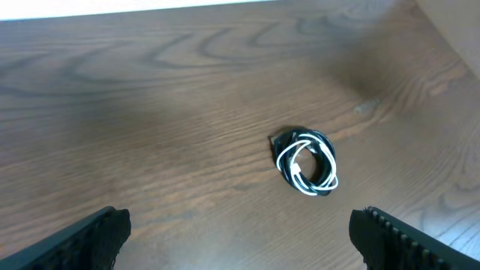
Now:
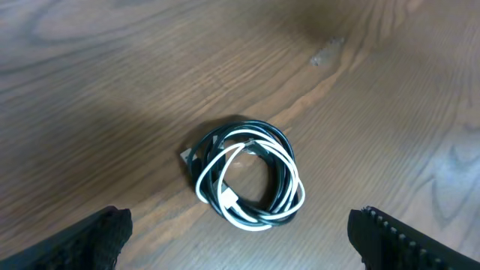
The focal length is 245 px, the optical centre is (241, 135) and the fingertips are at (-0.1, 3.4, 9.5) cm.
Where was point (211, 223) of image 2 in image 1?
[278, 182]
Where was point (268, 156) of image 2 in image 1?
[320, 154]
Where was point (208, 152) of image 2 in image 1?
[288, 140]
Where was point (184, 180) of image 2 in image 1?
[269, 153]
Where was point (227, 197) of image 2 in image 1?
[295, 167]
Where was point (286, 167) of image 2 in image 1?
[330, 164]
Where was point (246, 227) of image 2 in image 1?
[301, 190]
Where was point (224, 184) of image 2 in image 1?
[294, 161]
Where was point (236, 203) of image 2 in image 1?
[299, 173]
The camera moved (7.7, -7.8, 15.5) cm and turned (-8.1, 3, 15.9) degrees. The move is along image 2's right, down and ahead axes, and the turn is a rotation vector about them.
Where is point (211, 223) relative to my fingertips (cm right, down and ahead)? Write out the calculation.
In image 1: (278, 182)
Lens distortion: small
With the camera's turn undone = (278, 182) rotated by (8.1, -3, -15.9) degrees = (271, 137)
Shift in y = 137 − 223 = -86 px
Pixels from centre = 137 − 135 = 2 px
Depth = (focal length × move down − pixels from centre × move ahead) / shift = (245 × (-7.8) − 2 × 15.5) / (-86) = (-1911 − 31) / (-86) = -1942 / (-86) = 22.6 cm
Right of the camera ≈ -2.9 cm
Down from the camera ≈ 8.2 cm
From the fingertips = (right, down, depth) − fingertips = (-2.9, 8.2, 22.6) − (-0.1, 3.4, 9.5) = (-2.8, 4.8, 13.1) cm
Is that point where the fingertips would close? no
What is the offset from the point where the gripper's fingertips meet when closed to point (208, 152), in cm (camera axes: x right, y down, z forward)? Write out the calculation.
In image 1: (288, 140)
Lens distortion: small
With the camera's turn undone = (288, 140) rotated by (8.1, -3, -15.9) degrees = (270, 94)
Shift in x = 270 − 208 = 62 px
Pixels from centre = 270 − 241 = 29 px
Depth = (focal length × move right − pixels from centre × move ahead) / shift = (245 × 7.7 − 29 × 15.5) / 62 = (1886.5 − 449.5) / 62 = 1437 / 62 = 23.2 cm
Right of the camera = (x − centre x) × depth / focal length = (208 − 241) × 23.2 / 245 = -3.1 cm
Down from the camera = (y − centre y) × depth / focal length = (152 − 135) × 23.2 / 245 = 1.6 cm
From the fingertips = (right, down, depth) − fingertips = (-3.1, 1.6, 23.2) − (-0.1, 3.4, 9.5) = (-3.0, -1.8, 13.7) cm
Is that point where the fingertips would close? no
